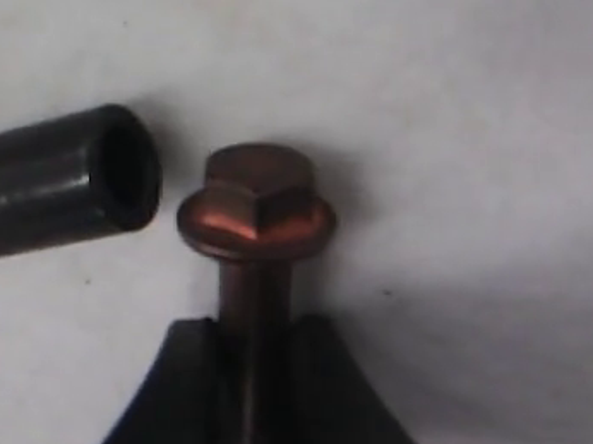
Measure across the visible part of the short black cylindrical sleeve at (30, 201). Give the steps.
Real size ≈ 1.5 cm
Edges: (17, 129), (40, 249)
Apparent size = √((40 - 17)² + (249 - 129)²) = 122 px
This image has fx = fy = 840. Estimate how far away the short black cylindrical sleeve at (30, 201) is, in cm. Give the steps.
Distance from the camera = focal length × real size / apparent size = 840 × 1.5 / 122 = 10.3 cm
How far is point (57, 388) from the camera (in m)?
0.13
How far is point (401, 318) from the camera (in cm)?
10.7
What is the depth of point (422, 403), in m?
0.11
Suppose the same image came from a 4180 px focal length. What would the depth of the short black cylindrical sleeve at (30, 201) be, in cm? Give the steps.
Distance from the camera = focal length × real size / apparent size = 4180 × 1.5 / 122 = 51.4 cm
